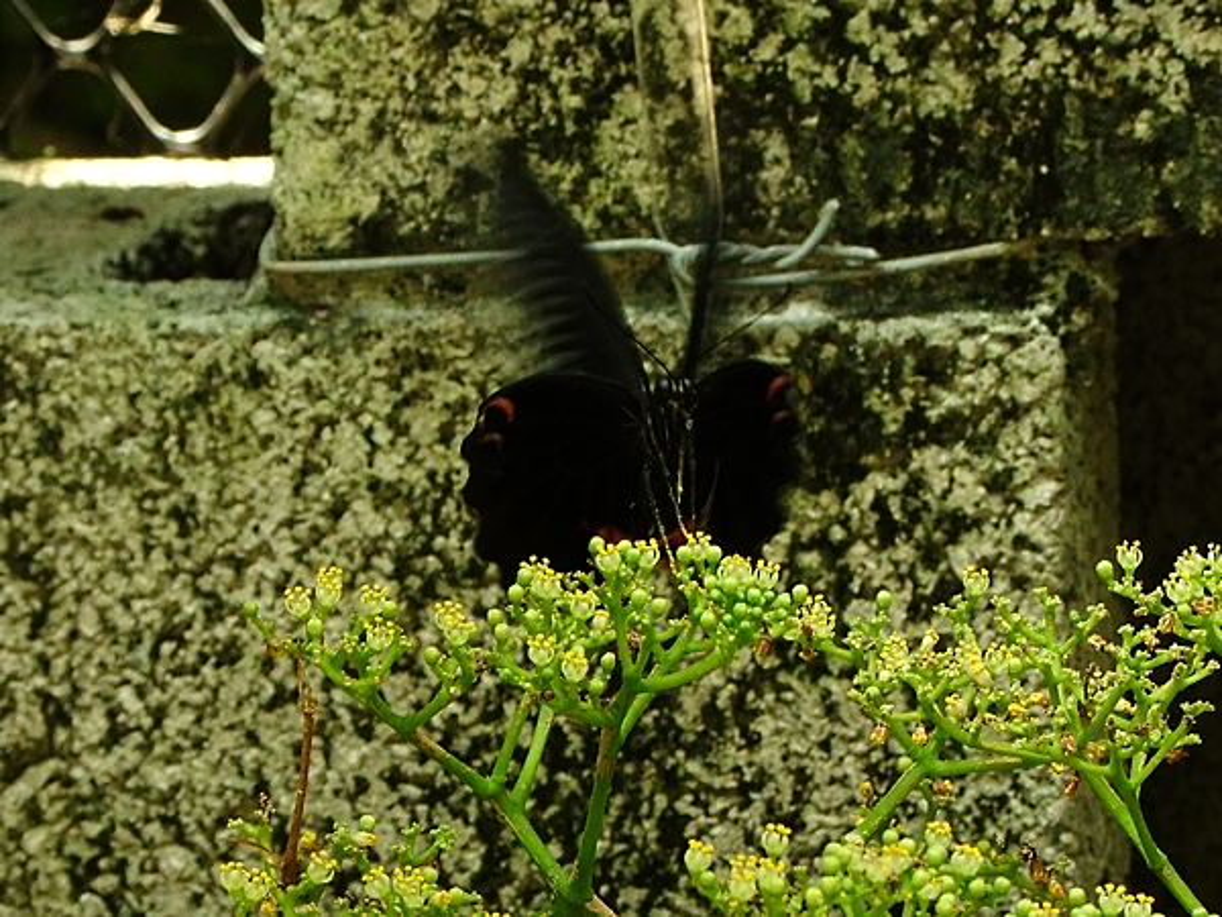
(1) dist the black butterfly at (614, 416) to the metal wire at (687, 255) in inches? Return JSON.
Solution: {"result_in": 2.3}
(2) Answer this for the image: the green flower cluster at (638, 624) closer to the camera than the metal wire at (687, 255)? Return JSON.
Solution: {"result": true}
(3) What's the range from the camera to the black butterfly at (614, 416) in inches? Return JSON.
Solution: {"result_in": 21.6}
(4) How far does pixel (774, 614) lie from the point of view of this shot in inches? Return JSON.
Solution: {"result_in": 18.1}
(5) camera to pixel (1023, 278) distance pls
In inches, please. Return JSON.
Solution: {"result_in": 23.5}
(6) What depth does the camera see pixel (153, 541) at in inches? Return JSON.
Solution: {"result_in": 23.9}
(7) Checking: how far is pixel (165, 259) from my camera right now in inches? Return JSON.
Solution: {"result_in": 26.5}
